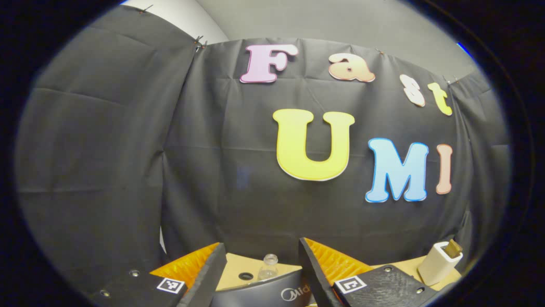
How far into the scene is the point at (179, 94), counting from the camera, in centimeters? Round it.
85 centimeters
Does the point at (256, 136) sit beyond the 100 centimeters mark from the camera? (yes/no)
no
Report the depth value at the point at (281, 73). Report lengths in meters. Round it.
0.81 meters
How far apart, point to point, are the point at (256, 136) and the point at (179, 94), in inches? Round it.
24 inches
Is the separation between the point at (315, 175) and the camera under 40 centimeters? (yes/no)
no
